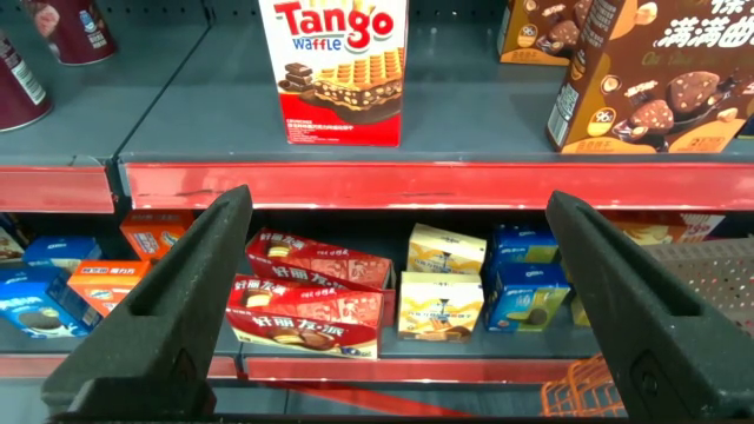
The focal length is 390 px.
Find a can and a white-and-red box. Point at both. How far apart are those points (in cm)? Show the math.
Can: at (68, 21), depth ≈ 46.1 cm
White-and-red box: at (336, 39), depth ≈ 30.4 cm
Gap in the image plane ≈ 34.6 cm
Depth gap = 46.1 − 30.4 = 15.7 cm
Total distance = √(gap in the image plane² + depth gap²) = √(34.6² + 15.7²) = 38.0 cm
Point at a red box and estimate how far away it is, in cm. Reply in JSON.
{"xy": [299, 311], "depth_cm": 57.3}
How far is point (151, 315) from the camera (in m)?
0.076
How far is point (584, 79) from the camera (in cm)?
32.1
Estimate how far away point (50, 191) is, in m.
0.361
